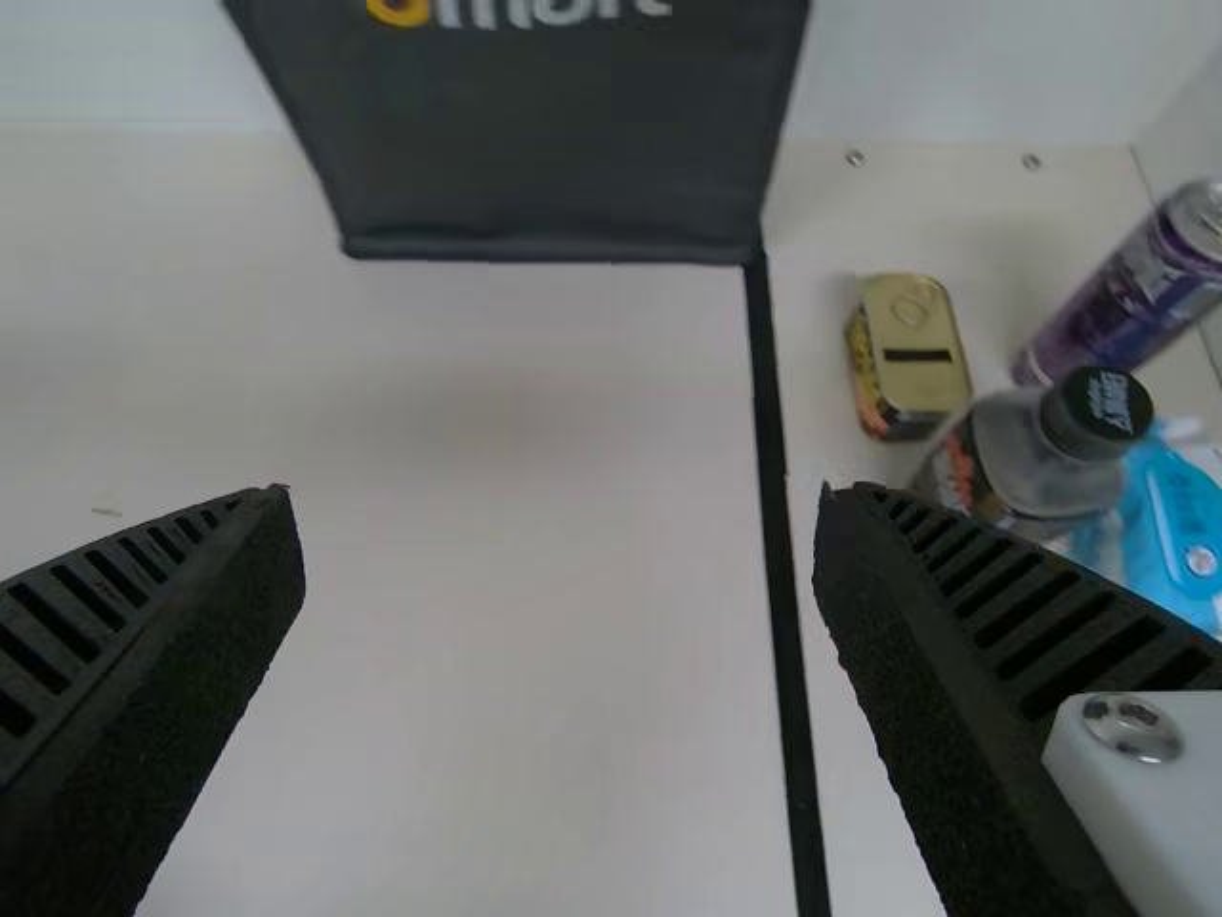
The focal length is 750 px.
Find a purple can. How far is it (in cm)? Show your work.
Position in the image: (1156, 285)
Edges: (1102, 265), (1175, 336)
Span in the image = sqrt((1175 - 1102)^2 + (336 - 265)^2) = 102 px
Actual span ≈ 5.4 cm
Distance from the camera = focal length * actual span / span in the image = 750 * 5.4 / 102 = 39.7 cm
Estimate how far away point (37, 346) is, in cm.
50.7
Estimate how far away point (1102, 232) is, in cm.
56.2
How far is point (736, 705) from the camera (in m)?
0.42
